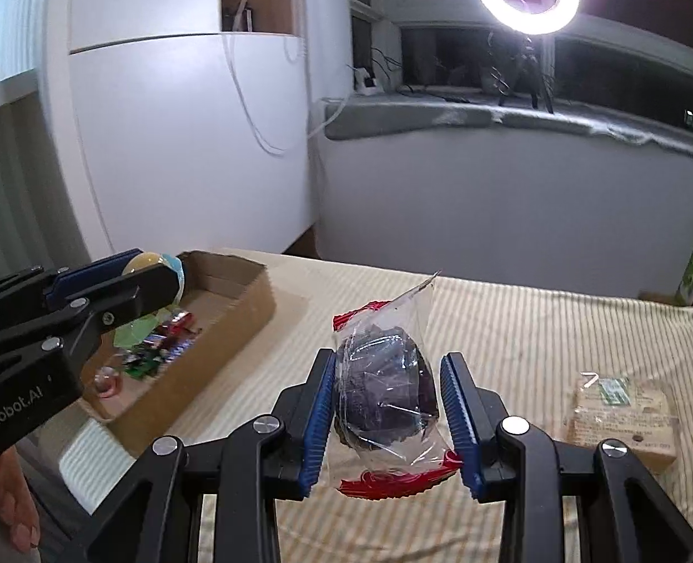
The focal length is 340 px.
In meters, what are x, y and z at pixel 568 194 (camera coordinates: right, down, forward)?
(0.518, -0.206, 0.666)

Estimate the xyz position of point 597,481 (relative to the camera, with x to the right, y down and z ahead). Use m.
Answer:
(0.053, 0.045, 0.050)

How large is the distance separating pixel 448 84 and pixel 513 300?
1.270 m

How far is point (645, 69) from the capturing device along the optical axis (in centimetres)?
81.5

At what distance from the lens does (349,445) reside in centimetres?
10.0

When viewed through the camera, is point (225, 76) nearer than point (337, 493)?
No

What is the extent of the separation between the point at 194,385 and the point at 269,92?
61.2 centimetres

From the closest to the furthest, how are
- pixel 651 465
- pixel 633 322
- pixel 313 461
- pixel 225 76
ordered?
pixel 313 461, pixel 651 465, pixel 633 322, pixel 225 76

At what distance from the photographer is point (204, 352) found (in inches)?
12.04

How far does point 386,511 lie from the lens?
205 mm

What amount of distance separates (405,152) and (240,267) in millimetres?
537

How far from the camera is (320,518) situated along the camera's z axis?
0.206 meters

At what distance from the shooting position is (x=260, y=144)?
0.669 metres

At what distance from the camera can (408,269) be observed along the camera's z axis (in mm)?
954

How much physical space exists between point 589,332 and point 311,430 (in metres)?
0.372

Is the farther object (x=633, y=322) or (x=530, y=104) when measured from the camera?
(x=530, y=104)

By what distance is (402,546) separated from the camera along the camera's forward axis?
7.11 inches
